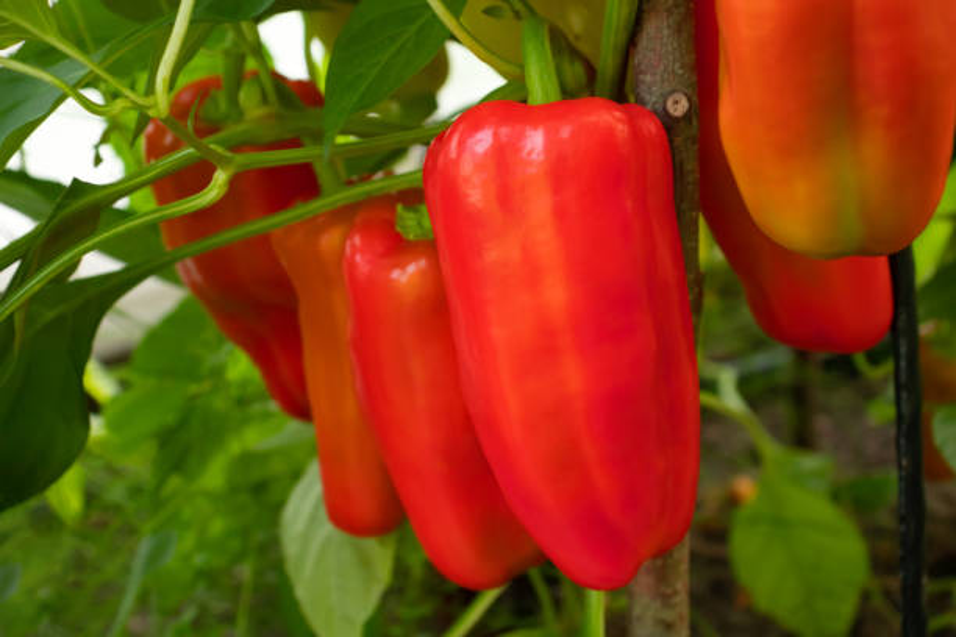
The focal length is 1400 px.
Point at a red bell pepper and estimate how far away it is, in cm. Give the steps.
Location: (570, 323)
Edges: (533, 108), (617, 586)
Apparent size = sqrt((617 - 533)**2 + (586 - 108)**2) = 485 px
Real size ~ 12.9 cm
Depth = focal length * real size / apparent size = 1400 * 12.9 / 485 = 37.2 cm
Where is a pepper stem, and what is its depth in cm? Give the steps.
Location: (539, 61)
Edges: (531, 13), (545, 103)
Apparent size = sqrt((545 - 531)**2 + (103 - 13)**2) = 91 px
Real size ~ 2.5 cm
Depth = focal length * real size / apparent size = 1400 * 2.5 / 91 = 38.5 cm
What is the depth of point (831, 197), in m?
0.361
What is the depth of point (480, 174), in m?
0.371
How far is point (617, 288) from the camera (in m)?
0.370
